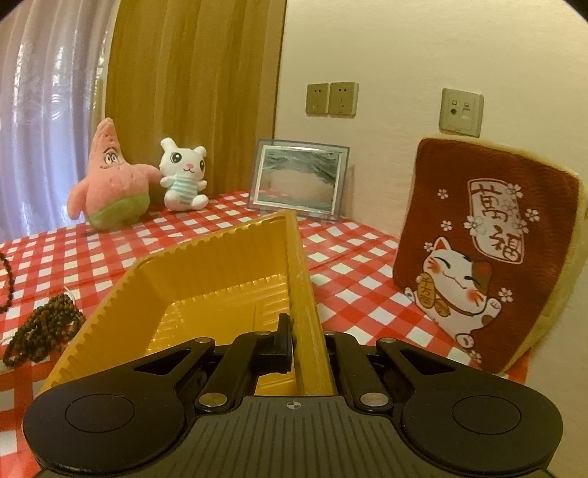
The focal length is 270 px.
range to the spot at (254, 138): 77.3 cm
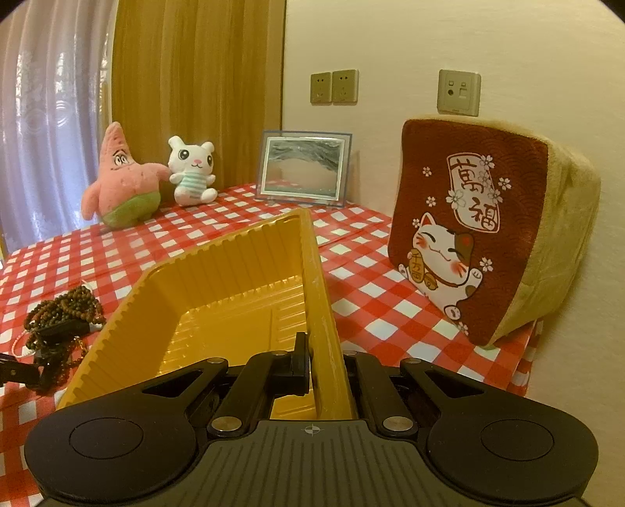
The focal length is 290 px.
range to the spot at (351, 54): 55.6 cm
